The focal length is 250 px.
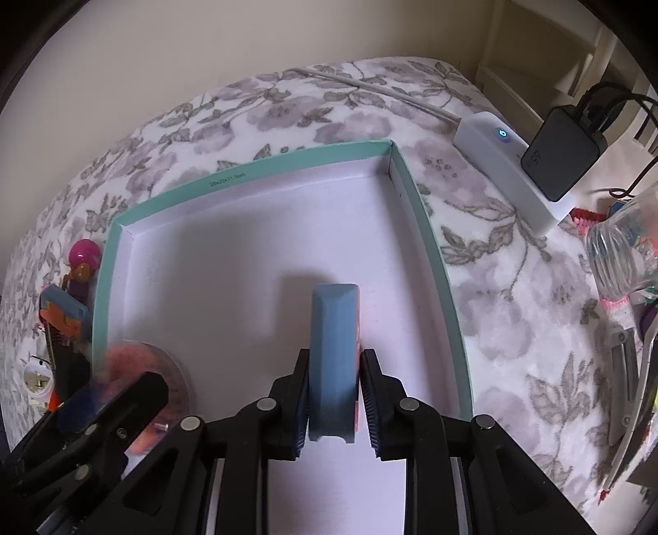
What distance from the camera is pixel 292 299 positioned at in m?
0.145

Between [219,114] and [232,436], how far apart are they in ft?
1.006

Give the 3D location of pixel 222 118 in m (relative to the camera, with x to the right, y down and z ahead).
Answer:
(-0.123, -0.190, 0.213)

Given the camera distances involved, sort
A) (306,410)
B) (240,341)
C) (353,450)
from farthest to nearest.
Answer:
(240,341) > (353,450) > (306,410)

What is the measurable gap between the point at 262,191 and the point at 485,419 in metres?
0.184

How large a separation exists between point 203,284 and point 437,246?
0.144m

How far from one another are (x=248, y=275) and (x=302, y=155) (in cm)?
8.5

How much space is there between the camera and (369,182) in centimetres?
16.6

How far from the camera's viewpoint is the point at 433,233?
11.9 cm

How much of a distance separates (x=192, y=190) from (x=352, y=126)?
14.4cm

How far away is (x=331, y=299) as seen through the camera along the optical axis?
0.101m

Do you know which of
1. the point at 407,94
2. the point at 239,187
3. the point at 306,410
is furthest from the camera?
the point at 407,94

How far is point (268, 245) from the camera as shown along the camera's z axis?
0.514 feet

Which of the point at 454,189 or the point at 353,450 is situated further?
the point at 454,189

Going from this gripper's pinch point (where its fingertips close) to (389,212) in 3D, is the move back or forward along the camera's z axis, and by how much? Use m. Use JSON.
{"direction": "forward", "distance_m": 0.029}

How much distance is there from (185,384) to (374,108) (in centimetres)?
27.6

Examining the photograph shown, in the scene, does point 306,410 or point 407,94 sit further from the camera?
point 407,94

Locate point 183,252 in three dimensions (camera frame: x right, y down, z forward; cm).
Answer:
(-11.0, -2.7, 16.1)

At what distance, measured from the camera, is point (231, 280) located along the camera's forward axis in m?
0.152

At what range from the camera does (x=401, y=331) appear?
0.136 metres

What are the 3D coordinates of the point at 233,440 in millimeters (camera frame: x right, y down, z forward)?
(-30, 44, 61)

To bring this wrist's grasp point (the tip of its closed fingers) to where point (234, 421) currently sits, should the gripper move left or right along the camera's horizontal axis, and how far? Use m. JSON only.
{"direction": "left", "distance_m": 0.033}

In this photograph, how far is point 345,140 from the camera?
0.185 m

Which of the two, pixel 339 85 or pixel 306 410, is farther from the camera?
pixel 339 85

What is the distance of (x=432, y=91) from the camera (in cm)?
20.9

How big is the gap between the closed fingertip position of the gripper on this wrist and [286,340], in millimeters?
30

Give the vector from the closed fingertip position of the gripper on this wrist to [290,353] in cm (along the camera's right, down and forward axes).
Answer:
(-2.5, -0.2, 0.7)
